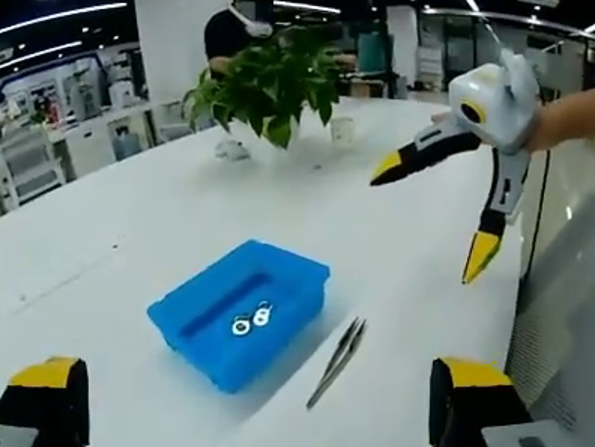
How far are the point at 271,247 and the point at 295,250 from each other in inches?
3.37

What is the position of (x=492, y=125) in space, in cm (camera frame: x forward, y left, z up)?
(22.4, -16.8, 8.1)

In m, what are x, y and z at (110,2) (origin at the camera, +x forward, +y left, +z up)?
(3.292, 2.679, 3.370)

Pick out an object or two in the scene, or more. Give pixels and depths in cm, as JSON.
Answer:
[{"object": "person", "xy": [239, 18], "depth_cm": 135.7}]

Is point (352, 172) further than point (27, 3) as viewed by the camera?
No

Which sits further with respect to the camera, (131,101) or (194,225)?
(131,101)

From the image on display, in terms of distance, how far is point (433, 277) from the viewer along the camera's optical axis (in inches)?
15.48

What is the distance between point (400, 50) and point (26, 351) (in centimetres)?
712.5

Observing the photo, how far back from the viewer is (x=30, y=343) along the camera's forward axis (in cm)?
29.1

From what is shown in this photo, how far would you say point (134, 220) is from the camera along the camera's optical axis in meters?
0.59

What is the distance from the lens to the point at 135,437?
21.3 cm

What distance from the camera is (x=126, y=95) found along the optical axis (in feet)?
10.01

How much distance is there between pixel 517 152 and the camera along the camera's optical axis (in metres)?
0.24

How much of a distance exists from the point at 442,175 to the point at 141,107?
9.803ft

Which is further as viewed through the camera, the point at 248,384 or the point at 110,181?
the point at 110,181

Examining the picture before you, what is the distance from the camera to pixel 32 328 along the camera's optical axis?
31.5 centimetres

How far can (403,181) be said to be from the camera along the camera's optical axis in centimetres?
67.0

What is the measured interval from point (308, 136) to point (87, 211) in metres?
0.72
